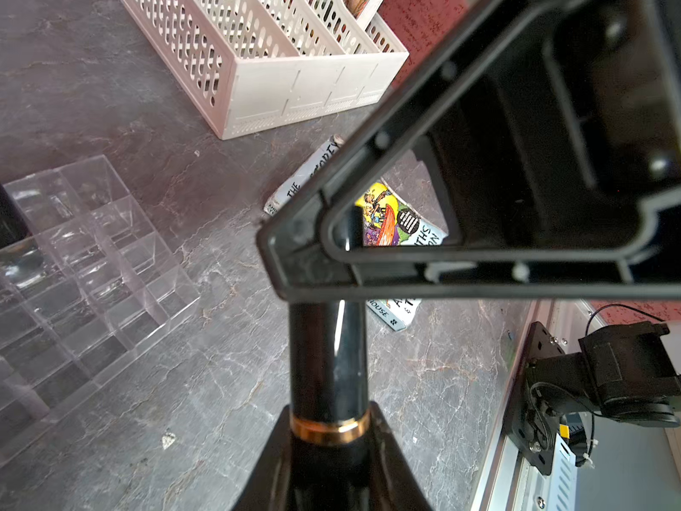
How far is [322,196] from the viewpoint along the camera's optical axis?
0.06 metres

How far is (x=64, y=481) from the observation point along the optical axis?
0.16 meters

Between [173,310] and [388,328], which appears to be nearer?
[173,310]

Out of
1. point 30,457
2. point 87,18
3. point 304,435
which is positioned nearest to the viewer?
point 304,435

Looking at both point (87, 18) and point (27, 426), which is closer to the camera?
point (27, 426)

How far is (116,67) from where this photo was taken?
28.4 centimetres

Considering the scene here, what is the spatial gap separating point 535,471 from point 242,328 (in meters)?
0.37

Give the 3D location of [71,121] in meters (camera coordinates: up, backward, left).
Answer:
(0.110, -0.241, 0.235)

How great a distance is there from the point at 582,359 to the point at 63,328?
1.615 feet

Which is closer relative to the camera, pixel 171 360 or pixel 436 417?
pixel 171 360

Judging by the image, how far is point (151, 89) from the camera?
0.29 m

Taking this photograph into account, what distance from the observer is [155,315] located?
0.21m

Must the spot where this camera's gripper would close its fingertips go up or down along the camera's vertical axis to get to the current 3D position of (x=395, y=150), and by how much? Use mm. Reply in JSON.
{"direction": "up", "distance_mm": 69}

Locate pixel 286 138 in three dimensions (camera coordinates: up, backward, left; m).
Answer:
(0.142, -0.368, 0.071)

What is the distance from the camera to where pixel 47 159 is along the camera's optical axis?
0.22 metres

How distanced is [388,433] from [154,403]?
189 millimetres

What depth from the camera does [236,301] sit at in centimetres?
25.0

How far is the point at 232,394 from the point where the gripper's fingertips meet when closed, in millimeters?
156

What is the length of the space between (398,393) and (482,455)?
0.394 ft

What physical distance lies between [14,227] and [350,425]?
18.8cm

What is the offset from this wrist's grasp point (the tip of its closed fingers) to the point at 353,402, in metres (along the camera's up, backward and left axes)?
(0.015, 0.023, -0.007)

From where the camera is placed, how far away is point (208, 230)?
0.26 metres

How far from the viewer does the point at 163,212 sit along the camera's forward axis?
250mm

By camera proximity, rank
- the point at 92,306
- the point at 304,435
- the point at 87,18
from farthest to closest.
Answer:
the point at 87,18
the point at 92,306
the point at 304,435

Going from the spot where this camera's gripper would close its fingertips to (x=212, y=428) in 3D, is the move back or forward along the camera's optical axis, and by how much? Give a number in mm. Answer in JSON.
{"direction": "forward", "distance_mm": 109}

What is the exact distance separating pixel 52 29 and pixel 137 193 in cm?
18.6

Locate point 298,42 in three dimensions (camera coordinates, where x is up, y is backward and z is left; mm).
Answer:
(270, -385, 58)
